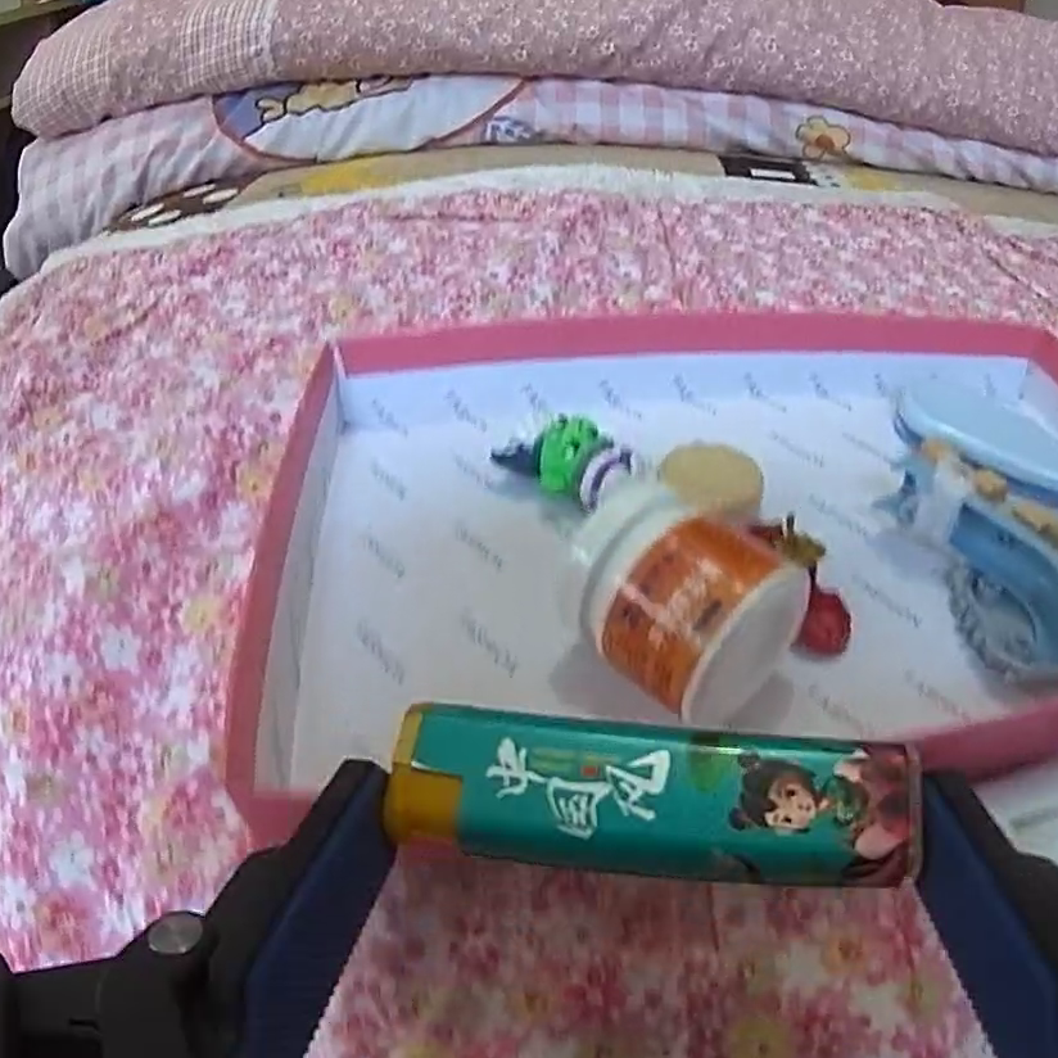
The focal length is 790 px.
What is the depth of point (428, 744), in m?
0.111
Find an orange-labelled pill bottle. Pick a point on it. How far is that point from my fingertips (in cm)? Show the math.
Where the fingertips would meet: pixel (645, 771), depth ~ 13.1 cm
Orange-labelled pill bottle: pixel (691, 616), depth ~ 15.0 cm
Forward = object depth - fingertip depth = 15.0 - 13.1 = 1.9 cm
Right of the fingertips ~ 0.9 cm
Down from the fingertips ~ -2.5 cm
Distance = sqrt(forward**2 + right**2 + down**2) = sqrt(1.9**2 + 0.9**2 + (-2.5)**2) = 3.3 cm
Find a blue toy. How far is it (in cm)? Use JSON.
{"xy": [1011, 572], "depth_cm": 20.1}
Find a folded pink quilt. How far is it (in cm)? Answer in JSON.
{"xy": [744, 32], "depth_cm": 54.7}
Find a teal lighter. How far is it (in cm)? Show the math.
Location: (654, 801)
Edge pixels: (649, 875), (663, 726)
Apparent size = sqrt((663 - 649)**2 + (875 - 726)**2) = 150 px
True size ~ 2.1 cm
Depth = focal length * true size / apparent size = 790 * 2.1 / 150 = 11.1 cm
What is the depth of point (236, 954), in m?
0.068
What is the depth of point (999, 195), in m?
0.632
